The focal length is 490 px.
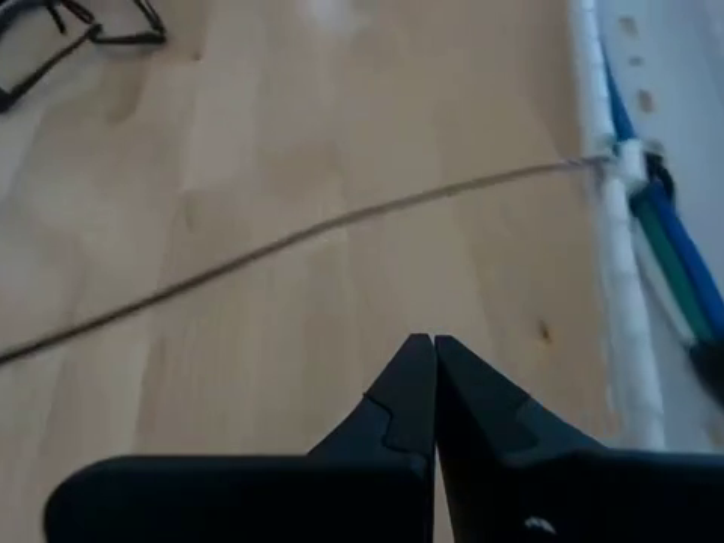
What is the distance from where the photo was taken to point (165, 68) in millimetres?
337

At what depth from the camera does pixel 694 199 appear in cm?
16.9

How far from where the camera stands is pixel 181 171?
267 mm

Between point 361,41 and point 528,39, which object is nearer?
point 528,39

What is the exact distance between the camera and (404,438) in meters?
0.062

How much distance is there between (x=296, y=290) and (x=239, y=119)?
12.3 centimetres

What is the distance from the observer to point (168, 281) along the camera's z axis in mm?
229

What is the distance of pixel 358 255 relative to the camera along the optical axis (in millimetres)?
208

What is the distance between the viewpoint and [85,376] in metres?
0.215

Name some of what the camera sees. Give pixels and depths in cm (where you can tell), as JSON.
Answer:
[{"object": "cables", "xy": [664, 240]}, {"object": "ziptie", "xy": [269, 248], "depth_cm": 22.5}]

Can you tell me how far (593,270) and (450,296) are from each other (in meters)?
0.051

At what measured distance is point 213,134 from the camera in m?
0.276

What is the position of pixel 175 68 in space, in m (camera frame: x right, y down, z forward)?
(-0.126, -0.137, 0.333)

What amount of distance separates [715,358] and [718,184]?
0.072 meters

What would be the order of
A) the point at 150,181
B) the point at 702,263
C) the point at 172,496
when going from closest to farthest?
1. the point at 172,496
2. the point at 702,263
3. the point at 150,181

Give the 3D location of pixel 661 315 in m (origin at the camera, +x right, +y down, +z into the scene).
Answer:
(0.095, 0.014, 0.151)

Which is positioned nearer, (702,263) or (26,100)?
(702,263)

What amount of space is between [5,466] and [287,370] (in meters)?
0.125
